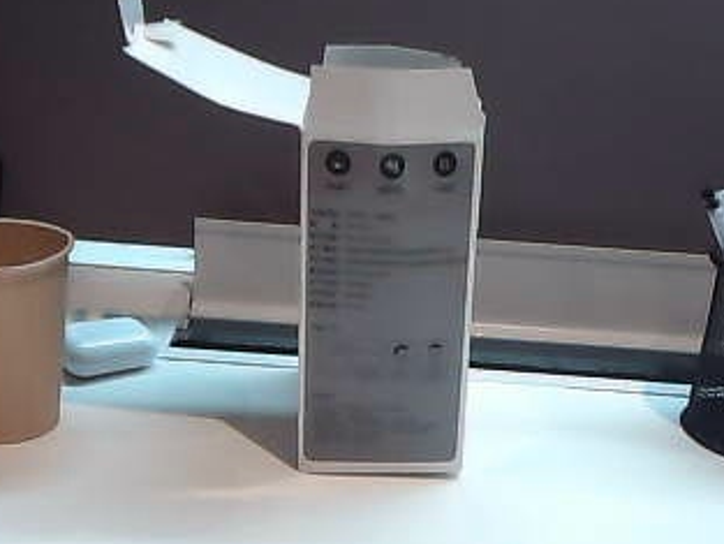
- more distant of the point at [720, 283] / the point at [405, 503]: point at [720, 283]
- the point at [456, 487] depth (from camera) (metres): 0.501
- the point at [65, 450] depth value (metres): 0.509
